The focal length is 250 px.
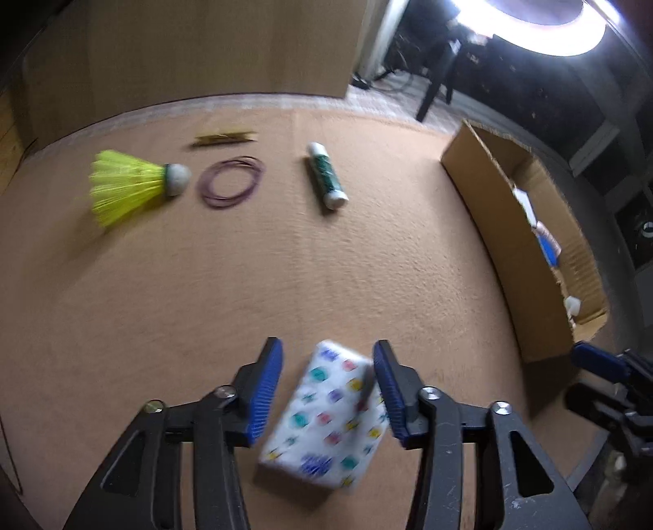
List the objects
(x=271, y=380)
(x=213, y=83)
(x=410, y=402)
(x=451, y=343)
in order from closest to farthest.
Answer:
(x=410, y=402)
(x=271, y=380)
(x=451, y=343)
(x=213, y=83)

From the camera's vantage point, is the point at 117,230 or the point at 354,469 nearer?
the point at 354,469

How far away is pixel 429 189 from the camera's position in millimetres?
232

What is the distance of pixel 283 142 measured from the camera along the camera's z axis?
218 mm

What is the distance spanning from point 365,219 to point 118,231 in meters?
0.207

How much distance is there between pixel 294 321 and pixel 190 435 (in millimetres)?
99

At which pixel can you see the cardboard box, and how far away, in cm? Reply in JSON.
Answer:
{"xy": [486, 212], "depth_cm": 20.8}

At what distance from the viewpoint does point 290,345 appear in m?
0.147

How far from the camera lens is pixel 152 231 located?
15.6 cm

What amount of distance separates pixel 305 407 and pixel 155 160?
250mm

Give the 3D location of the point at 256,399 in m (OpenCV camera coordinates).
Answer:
(-0.024, 0.041, 0.076)

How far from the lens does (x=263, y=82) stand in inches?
9.71

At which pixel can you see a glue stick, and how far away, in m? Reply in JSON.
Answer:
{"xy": [327, 176], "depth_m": 0.190}

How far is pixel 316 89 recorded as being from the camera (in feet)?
0.883

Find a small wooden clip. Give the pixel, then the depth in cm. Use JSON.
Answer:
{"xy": [225, 139], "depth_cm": 20.1}

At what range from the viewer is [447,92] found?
0.355 metres

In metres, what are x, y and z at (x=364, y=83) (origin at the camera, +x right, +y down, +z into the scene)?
(0.060, -0.312, 0.311)

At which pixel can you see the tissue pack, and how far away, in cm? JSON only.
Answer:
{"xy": [327, 420], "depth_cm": 10.8}

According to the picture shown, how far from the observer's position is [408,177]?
0.763 feet

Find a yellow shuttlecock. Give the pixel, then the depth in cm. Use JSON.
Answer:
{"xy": [131, 186], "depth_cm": 13.0}

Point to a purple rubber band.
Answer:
[231, 182]

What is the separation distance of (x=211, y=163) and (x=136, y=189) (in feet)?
0.251

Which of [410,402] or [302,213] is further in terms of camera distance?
[302,213]
